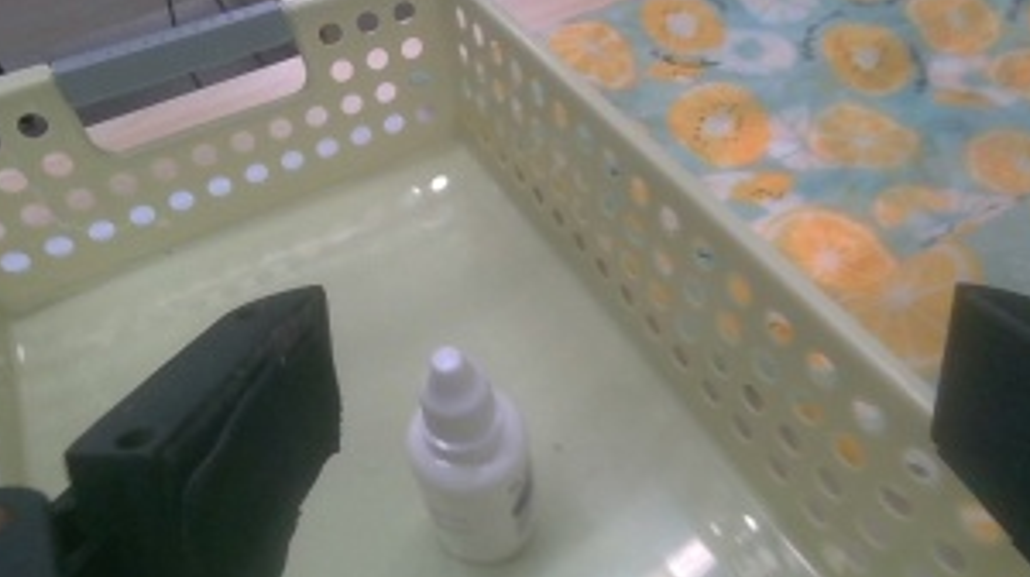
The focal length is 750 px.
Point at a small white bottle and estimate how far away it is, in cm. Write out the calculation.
Location: (468, 437)
Endpoints: (410, 455), (527, 455)
Span in the image = 527 - 410 = 117 px
Real span ≈ 2.8 cm
Depth = focal length · real span / span in the image = 750 · 2.8 / 117 = 17.9 cm
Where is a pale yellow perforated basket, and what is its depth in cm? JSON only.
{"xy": [767, 547], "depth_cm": 21.5}
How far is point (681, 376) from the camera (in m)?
0.24
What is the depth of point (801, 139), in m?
0.33
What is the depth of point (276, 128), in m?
0.29
